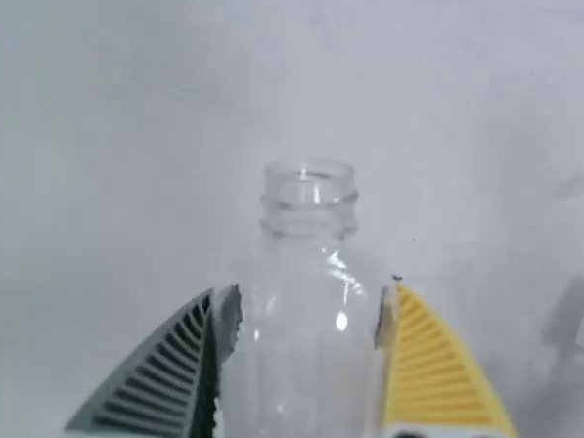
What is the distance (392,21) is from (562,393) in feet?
0.815

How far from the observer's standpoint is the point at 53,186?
0.959 ft

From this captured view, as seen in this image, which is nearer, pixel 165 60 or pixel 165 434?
pixel 165 434

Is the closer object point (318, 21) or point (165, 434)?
point (165, 434)

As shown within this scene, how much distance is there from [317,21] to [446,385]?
259 mm

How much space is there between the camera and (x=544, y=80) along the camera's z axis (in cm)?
27.5

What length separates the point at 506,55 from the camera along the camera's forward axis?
27.9 centimetres

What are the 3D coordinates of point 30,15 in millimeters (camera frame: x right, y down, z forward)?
(-182, -142, 307)

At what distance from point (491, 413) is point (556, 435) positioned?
8.29 inches

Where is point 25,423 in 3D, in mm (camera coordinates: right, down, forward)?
(-169, 130, 276)

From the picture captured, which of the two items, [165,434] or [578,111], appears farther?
[578,111]

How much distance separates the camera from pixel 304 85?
0.951 ft

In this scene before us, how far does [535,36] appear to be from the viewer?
27.9cm

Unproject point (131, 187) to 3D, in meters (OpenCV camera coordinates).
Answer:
(-0.107, -0.021, 0.293)

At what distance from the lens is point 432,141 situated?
0.277 m

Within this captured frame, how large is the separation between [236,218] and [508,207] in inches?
6.55

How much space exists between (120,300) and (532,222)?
0.844 feet

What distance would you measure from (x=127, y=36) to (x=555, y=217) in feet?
0.970

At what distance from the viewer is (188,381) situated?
0.334 feet

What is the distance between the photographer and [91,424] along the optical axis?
0.088 meters

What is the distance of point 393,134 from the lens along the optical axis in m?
0.280
